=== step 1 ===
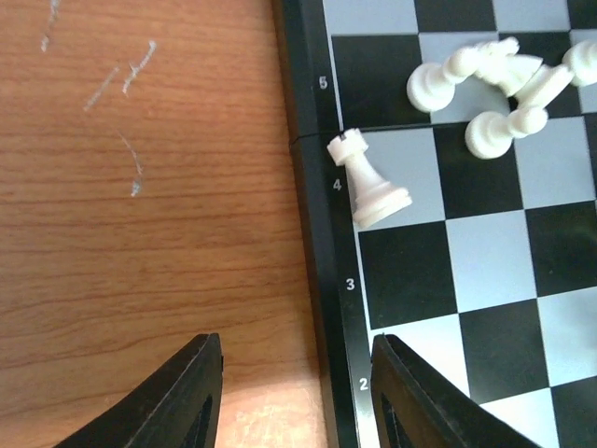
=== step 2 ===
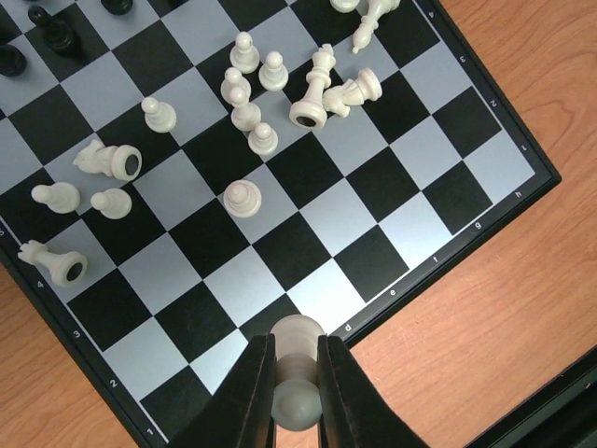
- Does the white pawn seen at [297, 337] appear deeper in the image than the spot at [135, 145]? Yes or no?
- No
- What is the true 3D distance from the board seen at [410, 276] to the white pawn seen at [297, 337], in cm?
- 11.7 centimeters
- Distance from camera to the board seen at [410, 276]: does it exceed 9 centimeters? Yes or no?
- Yes
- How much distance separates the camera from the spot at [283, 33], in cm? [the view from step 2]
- 20.1 centimeters
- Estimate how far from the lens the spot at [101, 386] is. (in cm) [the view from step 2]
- 18.6 centimeters
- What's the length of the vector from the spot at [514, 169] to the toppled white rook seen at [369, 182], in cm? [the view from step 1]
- 5.7 centimeters
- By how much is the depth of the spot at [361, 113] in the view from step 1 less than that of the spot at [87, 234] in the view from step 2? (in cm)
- 6.9 centimeters
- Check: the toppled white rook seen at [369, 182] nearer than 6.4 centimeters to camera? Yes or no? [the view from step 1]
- No
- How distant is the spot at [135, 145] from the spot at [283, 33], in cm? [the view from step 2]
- 10.1 centimeters
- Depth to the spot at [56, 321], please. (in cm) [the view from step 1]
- 11.3 centimeters
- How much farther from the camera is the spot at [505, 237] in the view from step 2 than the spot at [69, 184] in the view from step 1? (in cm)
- 11.2 centimeters
